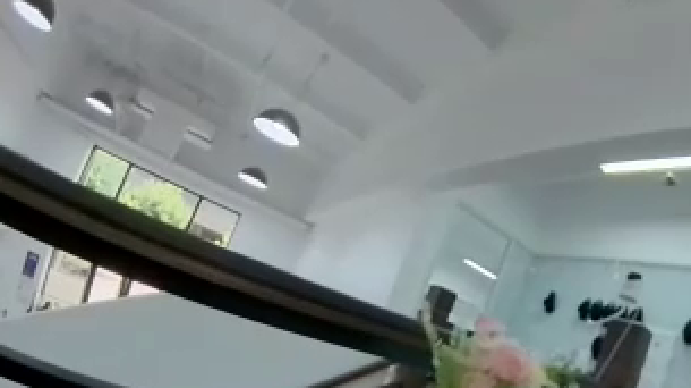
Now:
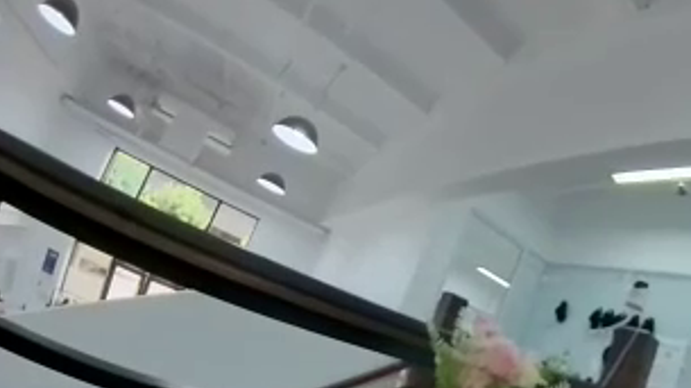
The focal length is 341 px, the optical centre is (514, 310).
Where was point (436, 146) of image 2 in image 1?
[421, 137]
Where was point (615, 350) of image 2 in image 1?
[607, 342]
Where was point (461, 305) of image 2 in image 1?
[450, 299]
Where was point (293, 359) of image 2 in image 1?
[275, 361]
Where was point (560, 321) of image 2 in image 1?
[549, 312]
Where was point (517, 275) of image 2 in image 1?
[505, 267]
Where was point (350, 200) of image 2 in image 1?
[333, 194]
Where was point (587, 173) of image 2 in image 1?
[575, 163]
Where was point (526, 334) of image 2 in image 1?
[516, 327]
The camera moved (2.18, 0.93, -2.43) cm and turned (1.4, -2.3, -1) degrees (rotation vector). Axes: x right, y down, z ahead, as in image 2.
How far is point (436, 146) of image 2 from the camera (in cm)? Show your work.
In image 1: (421, 137)
Lens distortion: too large to triangulate
Depth by eye ≈ 331.4 cm
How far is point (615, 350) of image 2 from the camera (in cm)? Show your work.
In image 1: (607, 342)
Lens distortion: small
Without the rotation = (607, 342) rotated by (-1.4, 2.3, 1) degrees = (621, 353)
Parallax in x = 621 - 615 = 6 px, too small to triangulate
Depth by eye ≈ 138.5 cm
